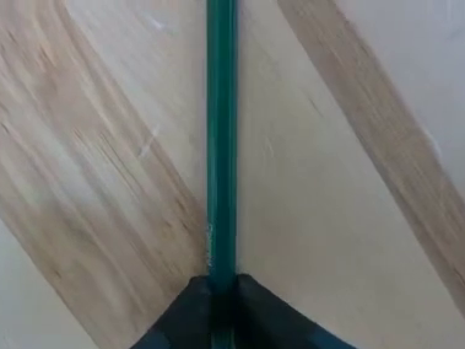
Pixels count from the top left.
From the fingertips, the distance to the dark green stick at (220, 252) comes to 2.1 cm.
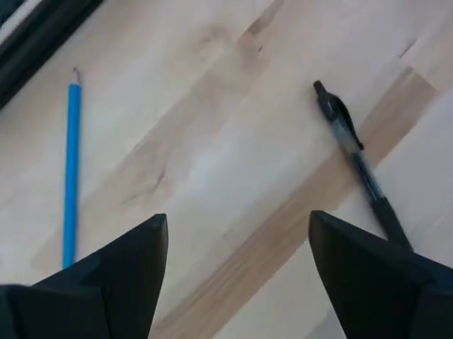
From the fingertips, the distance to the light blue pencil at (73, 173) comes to 15.2 cm.
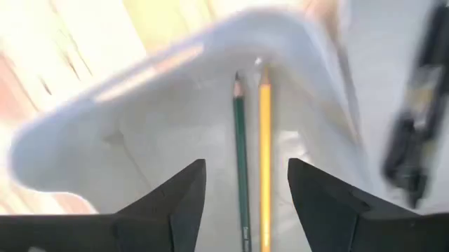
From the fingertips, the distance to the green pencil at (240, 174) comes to 6.9 cm.
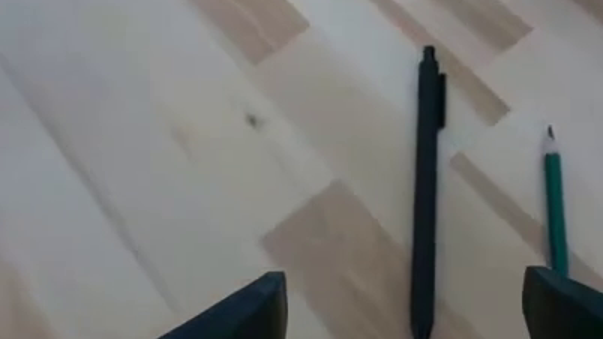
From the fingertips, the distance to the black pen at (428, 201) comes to 11.0 cm.
